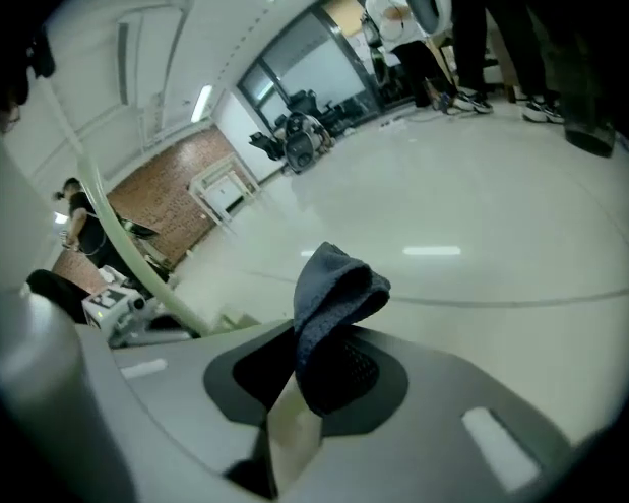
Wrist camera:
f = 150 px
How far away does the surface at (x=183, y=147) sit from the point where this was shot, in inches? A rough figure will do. Approx. 108in
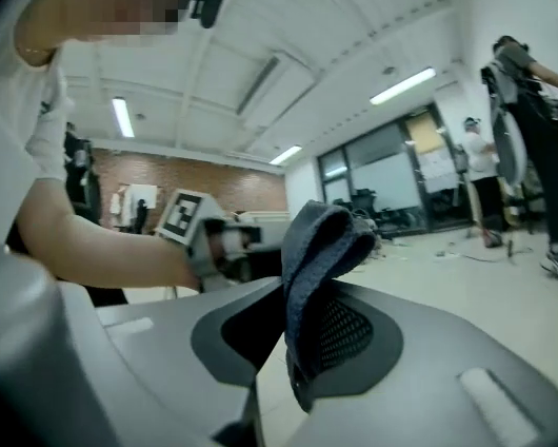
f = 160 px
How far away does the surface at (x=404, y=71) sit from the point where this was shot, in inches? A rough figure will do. Approx. 58in
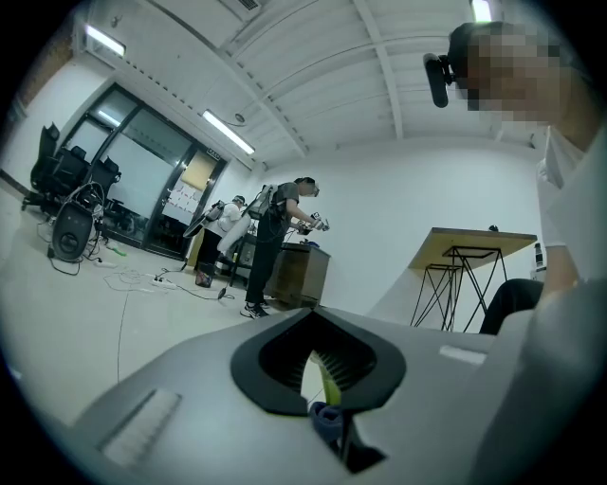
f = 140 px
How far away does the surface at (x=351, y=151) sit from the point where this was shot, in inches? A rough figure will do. Approx. 85in
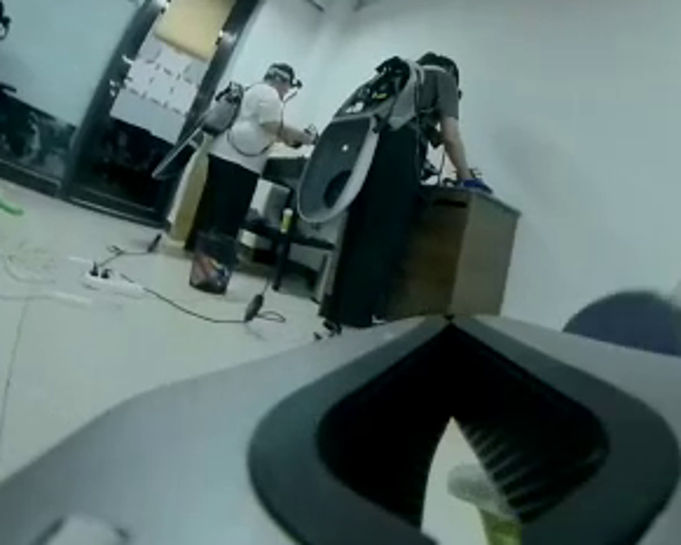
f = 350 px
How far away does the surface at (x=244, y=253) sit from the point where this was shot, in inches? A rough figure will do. Approx. 121in
